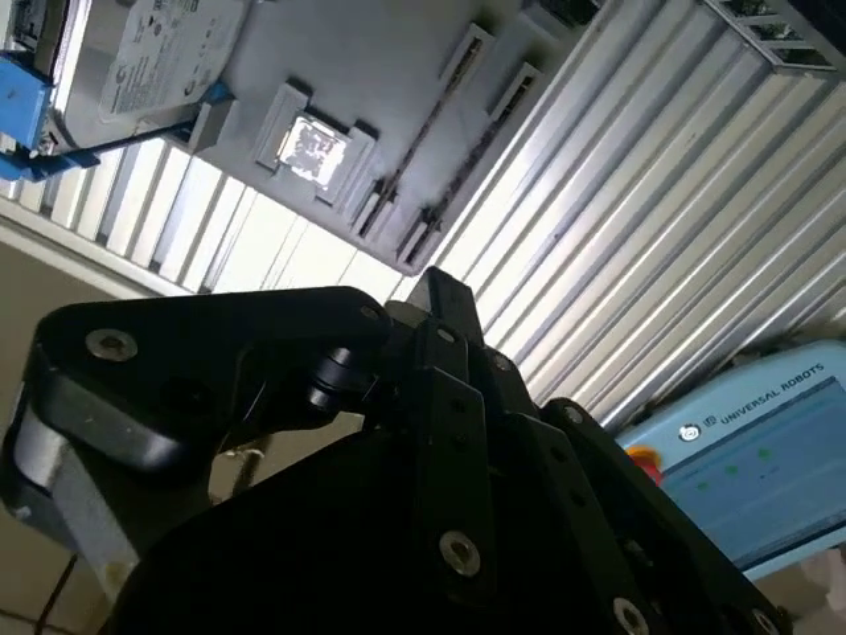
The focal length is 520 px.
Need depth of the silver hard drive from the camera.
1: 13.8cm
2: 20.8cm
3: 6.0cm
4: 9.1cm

2

